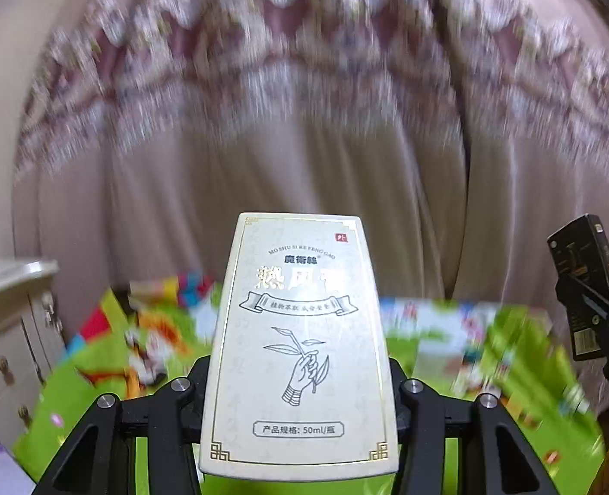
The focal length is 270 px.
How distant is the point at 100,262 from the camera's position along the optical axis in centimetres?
57.4

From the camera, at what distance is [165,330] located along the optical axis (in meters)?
0.461

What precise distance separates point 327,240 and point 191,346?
0.498 metres

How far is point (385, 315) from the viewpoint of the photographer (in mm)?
633

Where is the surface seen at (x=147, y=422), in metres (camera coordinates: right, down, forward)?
(-0.046, 0.051, 0.056)

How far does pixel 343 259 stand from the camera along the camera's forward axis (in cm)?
9.8

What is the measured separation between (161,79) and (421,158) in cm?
69.0

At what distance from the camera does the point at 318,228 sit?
10.7cm

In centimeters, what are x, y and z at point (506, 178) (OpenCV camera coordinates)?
(48.2, -17.2, 48.7)

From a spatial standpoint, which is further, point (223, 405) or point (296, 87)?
point (296, 87)

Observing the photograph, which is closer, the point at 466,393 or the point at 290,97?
the point at 466,393

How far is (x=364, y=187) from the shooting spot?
22.77 inches

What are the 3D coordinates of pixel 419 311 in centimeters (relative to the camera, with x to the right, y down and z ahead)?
(30.0, 16.2, 63.6)

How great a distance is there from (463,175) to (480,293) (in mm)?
318

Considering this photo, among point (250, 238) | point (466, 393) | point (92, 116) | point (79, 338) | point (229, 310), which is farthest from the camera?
point (92, 116)

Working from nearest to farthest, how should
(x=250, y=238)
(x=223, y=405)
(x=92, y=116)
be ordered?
(x=223, y=405) < (x=250, y=238) < (x=92, y=116)

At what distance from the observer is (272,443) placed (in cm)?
5.5

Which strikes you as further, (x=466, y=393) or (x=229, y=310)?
(x=466, y=393)

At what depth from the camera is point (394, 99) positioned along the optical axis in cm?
51.3

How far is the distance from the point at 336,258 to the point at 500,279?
700 millimetres

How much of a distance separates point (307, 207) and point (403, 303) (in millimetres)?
354

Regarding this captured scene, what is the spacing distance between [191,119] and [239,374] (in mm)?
695

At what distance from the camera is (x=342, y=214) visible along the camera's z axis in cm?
60.6
